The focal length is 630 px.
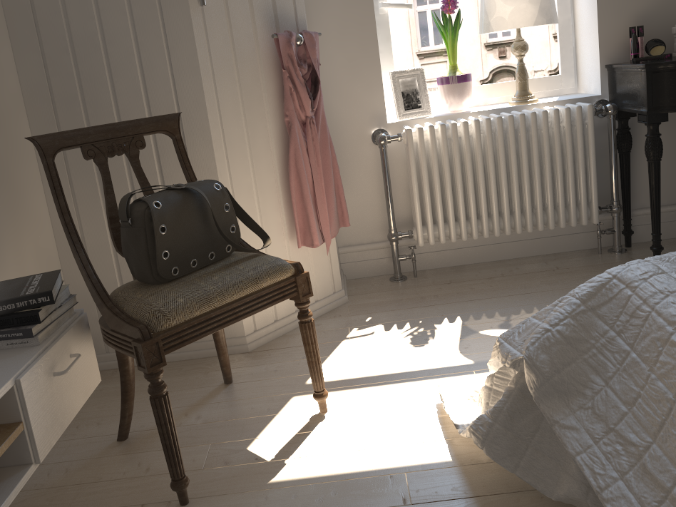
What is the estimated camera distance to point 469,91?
2771 mm

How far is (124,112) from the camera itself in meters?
2.09

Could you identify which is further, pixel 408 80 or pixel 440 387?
pixel 408 80

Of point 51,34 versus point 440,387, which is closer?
point 440,387

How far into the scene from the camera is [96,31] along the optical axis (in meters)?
2.01

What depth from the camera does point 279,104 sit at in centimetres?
231

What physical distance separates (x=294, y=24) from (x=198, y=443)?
150 centimetres

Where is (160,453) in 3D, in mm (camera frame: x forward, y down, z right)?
(1776, 543, -487)

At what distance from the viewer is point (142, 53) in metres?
2.04

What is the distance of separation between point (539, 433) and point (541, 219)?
1542 mm

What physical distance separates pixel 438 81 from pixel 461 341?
123cm

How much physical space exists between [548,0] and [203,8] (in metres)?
1.46

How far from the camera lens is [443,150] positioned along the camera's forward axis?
2.63m

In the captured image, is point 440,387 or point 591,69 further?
point 591,69

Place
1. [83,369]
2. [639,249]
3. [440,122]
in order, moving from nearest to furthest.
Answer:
[83,369] < [440,122] < [639,249]

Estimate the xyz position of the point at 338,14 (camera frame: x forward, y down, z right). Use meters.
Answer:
(2.62, -1.02, 0.00)

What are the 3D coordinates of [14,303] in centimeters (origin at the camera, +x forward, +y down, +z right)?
(143, 11, -73)

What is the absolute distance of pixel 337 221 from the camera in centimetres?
257

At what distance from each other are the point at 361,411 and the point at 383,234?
3.90ft

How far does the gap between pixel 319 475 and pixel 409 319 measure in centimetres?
94

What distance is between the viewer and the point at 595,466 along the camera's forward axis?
1097 millimetres

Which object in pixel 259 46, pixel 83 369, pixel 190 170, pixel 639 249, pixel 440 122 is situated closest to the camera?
pixel 83 369

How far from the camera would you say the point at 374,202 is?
2.85 m
